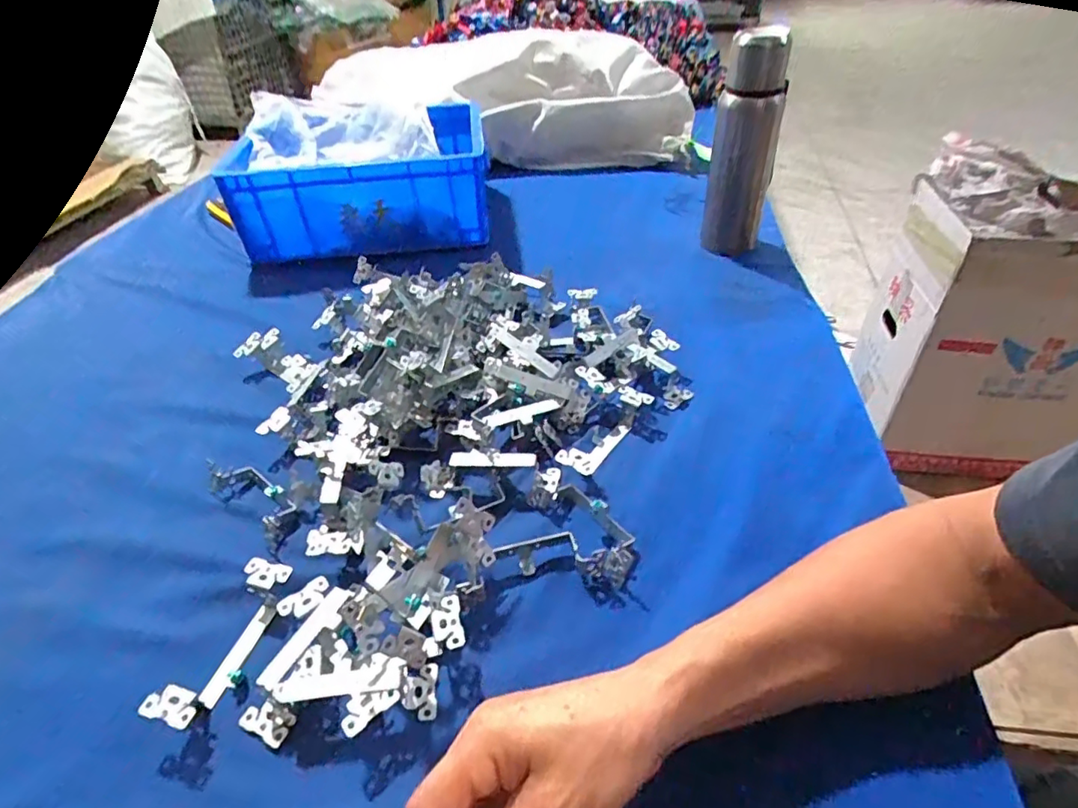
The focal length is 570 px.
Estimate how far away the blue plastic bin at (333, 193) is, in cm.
83.7
